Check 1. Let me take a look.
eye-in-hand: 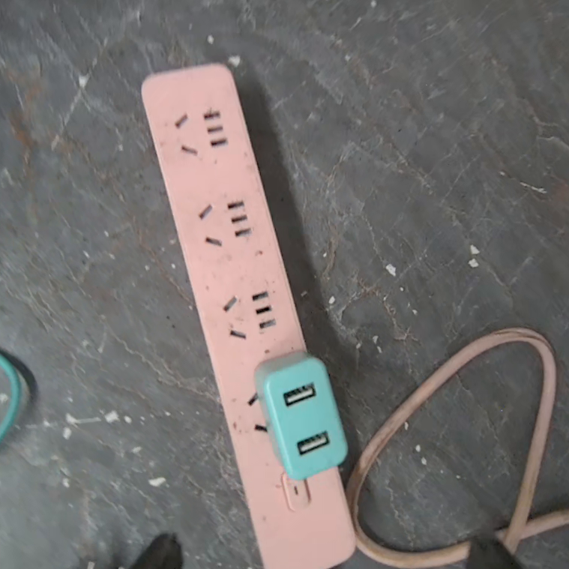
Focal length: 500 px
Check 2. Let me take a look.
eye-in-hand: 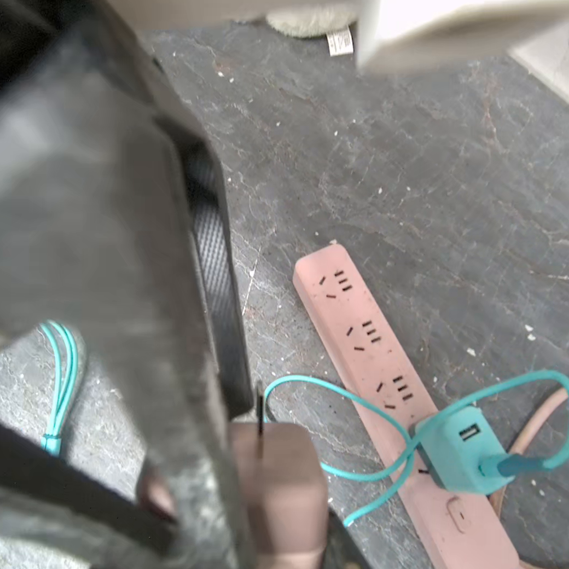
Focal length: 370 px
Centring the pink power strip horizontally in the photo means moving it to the left.
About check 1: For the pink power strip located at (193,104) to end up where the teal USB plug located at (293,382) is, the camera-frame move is 51 mm right, 112 mm down and 45 mm back.
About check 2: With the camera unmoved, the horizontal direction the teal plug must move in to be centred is left.
